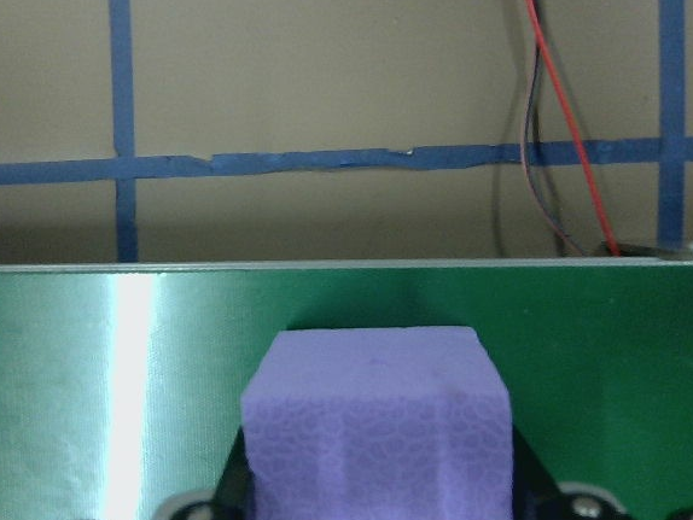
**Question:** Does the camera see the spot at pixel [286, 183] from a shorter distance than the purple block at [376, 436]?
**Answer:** No

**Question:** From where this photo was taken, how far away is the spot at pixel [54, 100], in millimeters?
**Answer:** Approx. 258 millimeters

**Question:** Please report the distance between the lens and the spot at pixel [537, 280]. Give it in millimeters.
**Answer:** Approx. 172 millimeters

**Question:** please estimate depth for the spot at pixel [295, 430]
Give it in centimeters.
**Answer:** Approx. 12.9 centimeters

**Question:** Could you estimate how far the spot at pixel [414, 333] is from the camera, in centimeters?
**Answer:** Approx. 17.0 centimeters

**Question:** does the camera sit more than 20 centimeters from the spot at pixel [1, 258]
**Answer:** Yes

